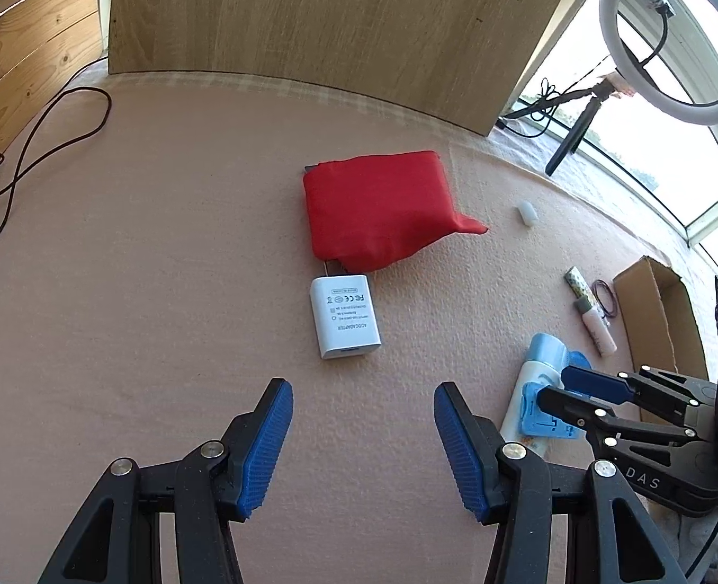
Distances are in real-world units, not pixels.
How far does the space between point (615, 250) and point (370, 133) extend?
40.2 cm

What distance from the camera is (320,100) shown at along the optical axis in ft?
1.108

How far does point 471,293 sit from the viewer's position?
0.878 feet

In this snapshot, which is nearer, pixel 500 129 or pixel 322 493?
pixel 322 493

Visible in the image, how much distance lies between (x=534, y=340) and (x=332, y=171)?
21.3cm

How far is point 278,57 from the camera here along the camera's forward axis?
1.074 ft

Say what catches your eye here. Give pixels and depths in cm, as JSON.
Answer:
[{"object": "red pouch", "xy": [383, 209], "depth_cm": 22.6}, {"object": "white charger", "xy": [343, 318], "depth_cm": 20.4}]

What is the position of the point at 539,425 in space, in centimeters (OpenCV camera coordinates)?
(13.1, 9.7, 19.9)

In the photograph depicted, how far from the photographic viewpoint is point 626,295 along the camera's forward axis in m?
0.327

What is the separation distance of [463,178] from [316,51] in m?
0.239

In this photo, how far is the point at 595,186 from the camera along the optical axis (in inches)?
18.61

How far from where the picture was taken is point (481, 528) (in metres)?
0.181

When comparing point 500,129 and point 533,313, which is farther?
point 500,129

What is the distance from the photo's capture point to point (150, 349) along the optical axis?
0.180 meters

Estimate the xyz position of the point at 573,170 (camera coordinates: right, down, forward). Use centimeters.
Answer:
(37.9, -21.6, 46.4)

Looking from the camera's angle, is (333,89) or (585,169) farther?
(585,169)

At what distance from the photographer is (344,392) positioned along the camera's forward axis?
8.08 inches

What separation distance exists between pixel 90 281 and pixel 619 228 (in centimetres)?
70.9
